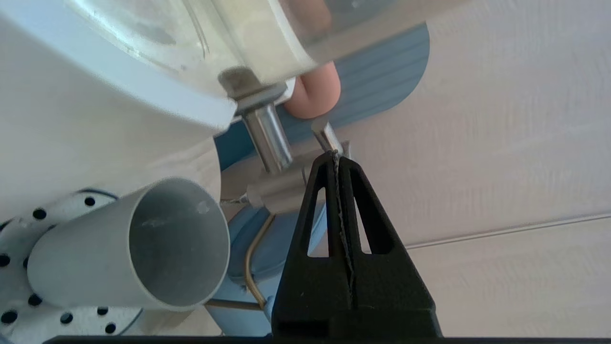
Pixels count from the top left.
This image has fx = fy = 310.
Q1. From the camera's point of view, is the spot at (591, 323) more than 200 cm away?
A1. No.

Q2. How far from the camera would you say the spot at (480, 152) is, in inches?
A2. 37.0 in.

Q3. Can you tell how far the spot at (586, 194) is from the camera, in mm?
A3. 899 mm.

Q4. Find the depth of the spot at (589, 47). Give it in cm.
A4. 78.5 cm.

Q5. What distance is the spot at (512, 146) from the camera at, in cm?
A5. 90.8 cm.

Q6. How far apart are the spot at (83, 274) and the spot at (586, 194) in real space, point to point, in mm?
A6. 1186 mm.

